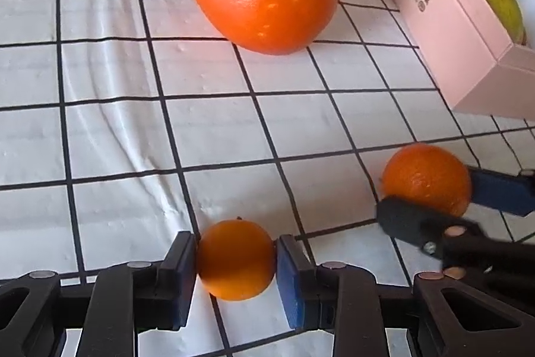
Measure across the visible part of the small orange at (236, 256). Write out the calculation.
Physical size ≈ 2.8 cm
Endpoints: (236, 218), (236, 301)
Size in pixels = 301 - 218 = 83 px
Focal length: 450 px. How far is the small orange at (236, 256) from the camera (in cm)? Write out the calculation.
Depth = focal length × physical size / size in pixels = 450 × 2.8 / 83 = 15.2 cm
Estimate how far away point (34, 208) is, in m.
0.16
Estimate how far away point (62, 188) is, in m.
0.17
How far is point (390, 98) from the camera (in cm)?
26.3
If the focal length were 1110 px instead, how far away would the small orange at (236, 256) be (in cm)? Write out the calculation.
Depth = focal length × physical size / size in pixels = 1110 × 2.8 / 83 = 37.4 cm
